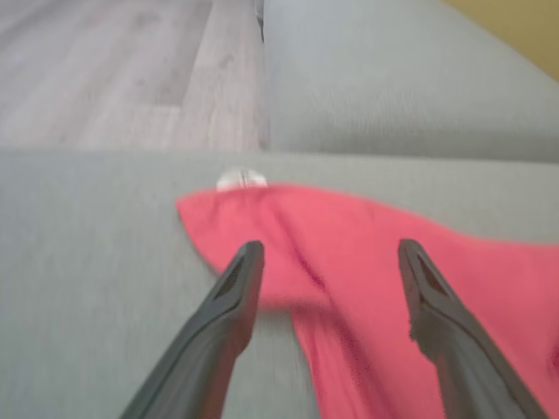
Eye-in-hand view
<question>Which of these is closer to the viewer: the spot at x=152, y=84 or the garment at pixel x=513, y=293?</question>
<answer>garment at pixel x=513, y=293</answer>
<question>What's the as-the-crow-flies distance from the spot at x=547, y=18 to the garment at pixel x=513, y=293? [metres] Leave out the unit.</question>
<answer>0.879</answer>
<question>Which of the spot at x=160, y=276 and the spot at x=547, y=18 is at the front, depth-wise?</question>
<answer>spot at x=160, y=276</answer>
<question>Along the viewing direction, how far away is the spot at x=273, y=222? [metres] Leave out the unit.</question>
<answer>0.235</answer>
